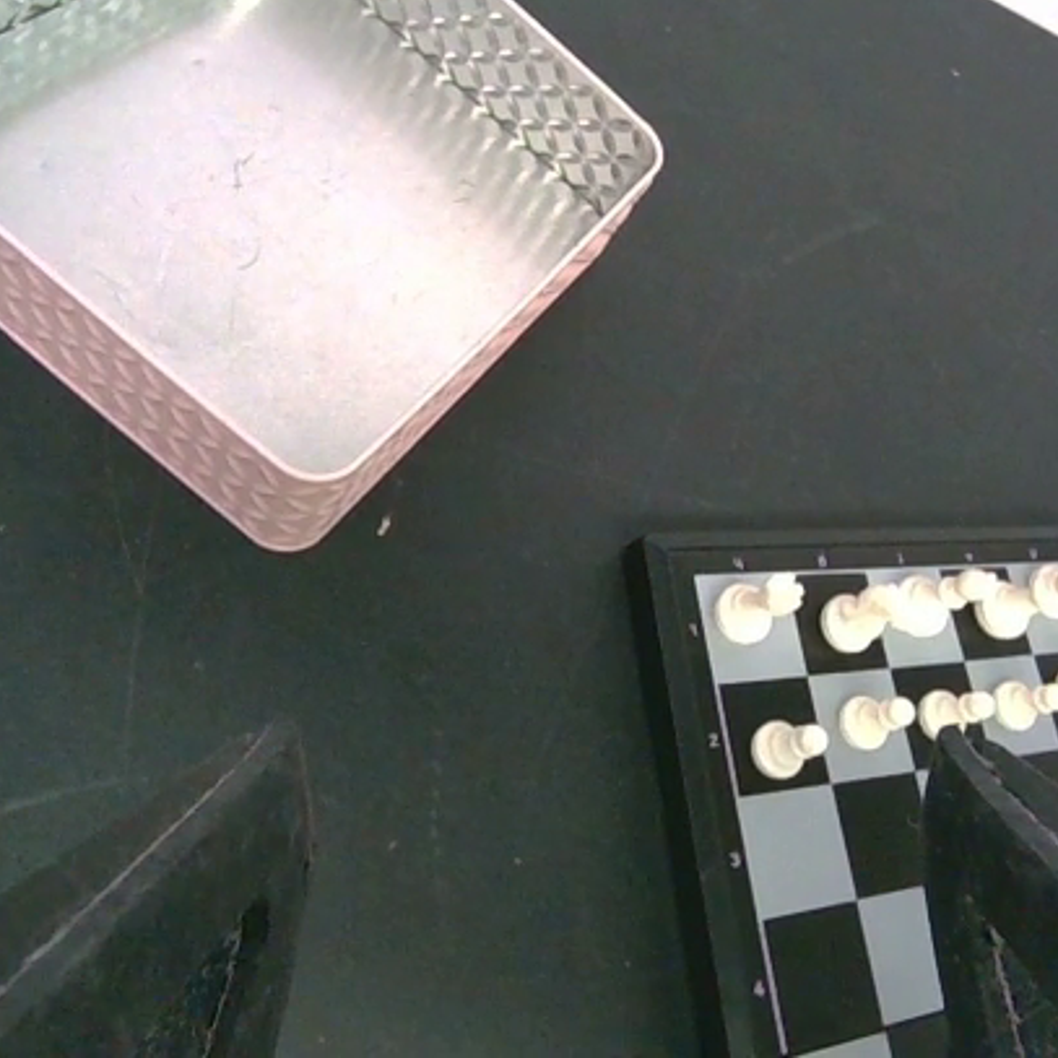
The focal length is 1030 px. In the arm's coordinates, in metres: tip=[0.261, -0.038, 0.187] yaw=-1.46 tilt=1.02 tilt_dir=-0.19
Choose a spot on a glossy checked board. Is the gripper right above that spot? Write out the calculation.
Glossy checked board: pixel (814, 947)
Spot straight below the gripper: (298, 911)
Offset right in the image: about 0.134 m
Offset up in the image: about -0.005 m
Image right, in the arm's axes = (cos(yaw), sin(yaw)) = (cos(-1.46), sin(-1.46)) = (0.111, -0.994)
Image up, in the arm's axes = (-sin(yaw), cos(yaw)) = (0.994, 0.111)
Move = offset right * image right + offset up * image up = 0.134 * (0.111, -0.994) + (-0.005) * (0.994, 0.111) = (0.010, -0.134) m
Goal = tip + move = (0.261, -0.038) + (0.010, -0.134) = (0.271, -0.172) m
Distance to move = sqrt(0.010^2 + (-0.134)^2) = 0.134 m
Lined up (within 0.02 m)? 0.134 >= 0.02, so no
